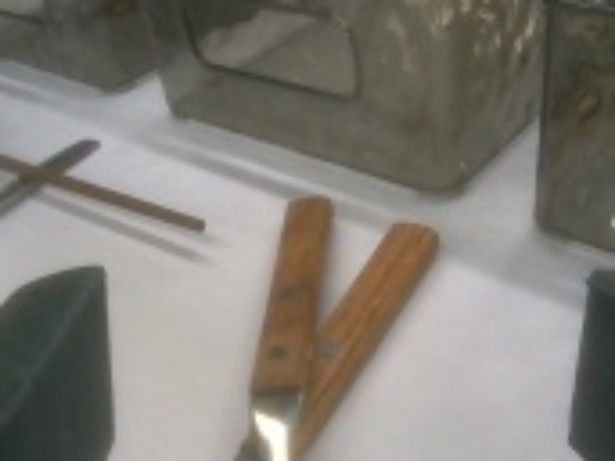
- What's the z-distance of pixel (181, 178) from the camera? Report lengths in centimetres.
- Estimated at 31.3 cm.
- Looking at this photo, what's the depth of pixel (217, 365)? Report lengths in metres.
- Around 0.225 m.
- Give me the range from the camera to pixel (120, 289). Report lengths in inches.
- The camera is 10.2 in from pixel (120, 289).
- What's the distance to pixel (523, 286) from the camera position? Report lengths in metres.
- Around 0.237 m.
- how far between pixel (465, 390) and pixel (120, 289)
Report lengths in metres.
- The distance is about 0.119 m.
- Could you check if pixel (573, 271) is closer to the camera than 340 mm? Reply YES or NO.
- YES.
